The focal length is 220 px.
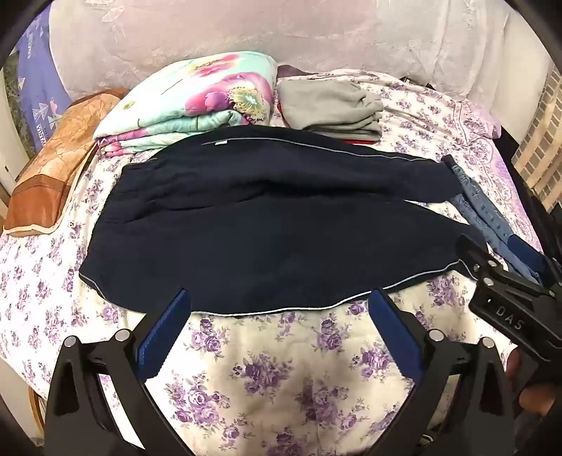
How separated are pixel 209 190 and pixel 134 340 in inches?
10.27

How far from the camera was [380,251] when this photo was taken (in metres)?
0.283

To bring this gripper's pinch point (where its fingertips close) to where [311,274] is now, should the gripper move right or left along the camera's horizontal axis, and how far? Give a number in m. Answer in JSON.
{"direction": "right", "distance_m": 0.040}

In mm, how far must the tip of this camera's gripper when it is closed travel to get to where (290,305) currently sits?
114

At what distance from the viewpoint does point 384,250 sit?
285 millimetres

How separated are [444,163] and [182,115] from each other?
599mm

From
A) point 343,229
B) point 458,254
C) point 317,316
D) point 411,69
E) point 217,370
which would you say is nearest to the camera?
point 458,254

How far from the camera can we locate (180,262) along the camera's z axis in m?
0.247

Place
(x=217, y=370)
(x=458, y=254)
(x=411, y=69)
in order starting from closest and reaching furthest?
(x=458, y=254), (x=217, y=370), (x=411, y=69)

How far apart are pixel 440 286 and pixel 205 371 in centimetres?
34.6

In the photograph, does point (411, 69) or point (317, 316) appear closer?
point (317, 316)

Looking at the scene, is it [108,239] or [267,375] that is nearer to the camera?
[267,375]

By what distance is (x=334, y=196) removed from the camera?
334 millimetres

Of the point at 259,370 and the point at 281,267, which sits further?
the point at 281,267

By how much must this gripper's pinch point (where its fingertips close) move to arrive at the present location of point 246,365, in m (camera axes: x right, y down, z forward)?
(-0.035, 0.106, 0.064)

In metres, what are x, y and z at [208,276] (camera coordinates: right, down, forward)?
(-0.083, 0.053, 0.240)

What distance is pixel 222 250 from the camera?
10.33 inches

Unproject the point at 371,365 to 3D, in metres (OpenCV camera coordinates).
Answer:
(0.110, 0.160, 0.205)

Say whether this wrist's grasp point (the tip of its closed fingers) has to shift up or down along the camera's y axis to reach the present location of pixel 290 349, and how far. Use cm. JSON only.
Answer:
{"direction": "down", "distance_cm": 9.3}

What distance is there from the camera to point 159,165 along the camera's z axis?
32.8 cm

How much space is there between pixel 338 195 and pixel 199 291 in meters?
0.249

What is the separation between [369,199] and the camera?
0.336 m

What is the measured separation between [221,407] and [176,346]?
0.281 ft

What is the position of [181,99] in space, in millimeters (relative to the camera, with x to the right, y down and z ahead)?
(-191, -260, 333)

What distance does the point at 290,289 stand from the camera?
9.59 inches

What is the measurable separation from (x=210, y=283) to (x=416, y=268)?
279 millimetres

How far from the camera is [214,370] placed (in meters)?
0.189
